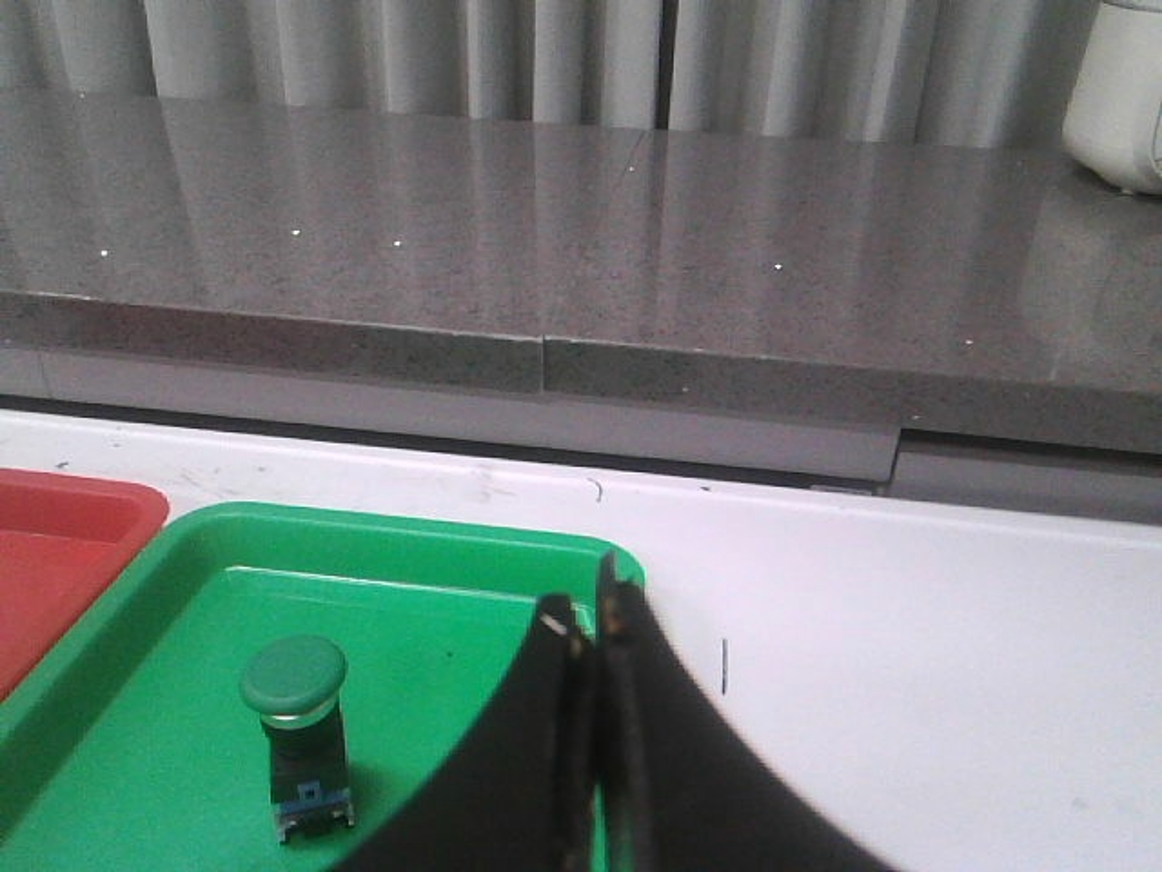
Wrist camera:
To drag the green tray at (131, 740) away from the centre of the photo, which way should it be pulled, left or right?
Left.
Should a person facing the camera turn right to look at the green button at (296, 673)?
Yes.
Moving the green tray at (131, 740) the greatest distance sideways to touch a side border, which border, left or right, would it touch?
Right.
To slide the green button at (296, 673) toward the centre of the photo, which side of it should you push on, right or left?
Left.
